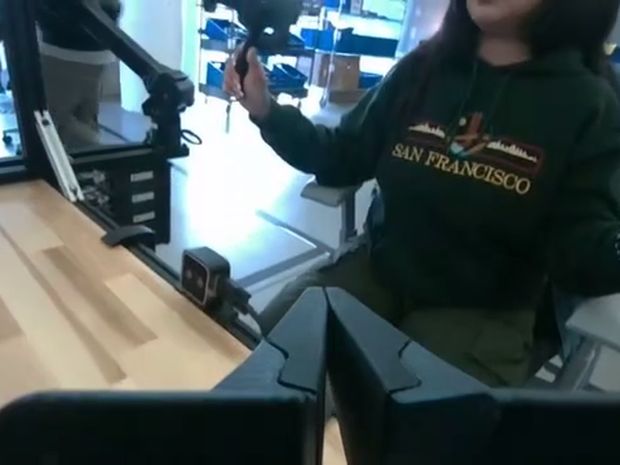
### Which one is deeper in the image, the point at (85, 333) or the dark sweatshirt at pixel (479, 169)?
The dark sweatshirt at pixel (479, 169).

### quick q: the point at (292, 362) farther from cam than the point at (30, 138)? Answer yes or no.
no

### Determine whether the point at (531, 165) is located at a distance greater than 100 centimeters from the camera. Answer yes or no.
no

